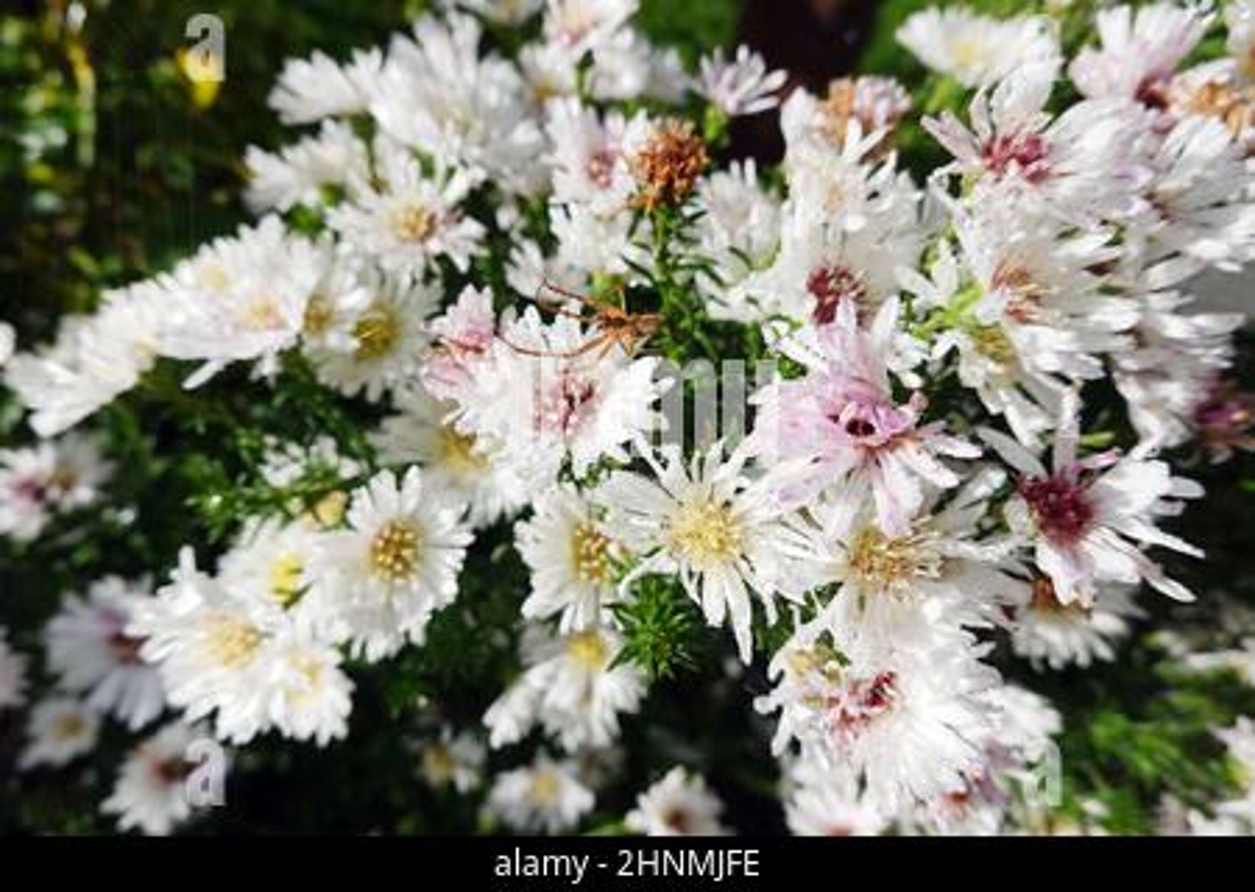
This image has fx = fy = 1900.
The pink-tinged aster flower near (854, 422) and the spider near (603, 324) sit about 0.041m from each other.
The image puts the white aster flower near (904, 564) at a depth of 0.256m.
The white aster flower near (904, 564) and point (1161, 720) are 0.098m apart.
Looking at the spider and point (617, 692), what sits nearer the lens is the spider.
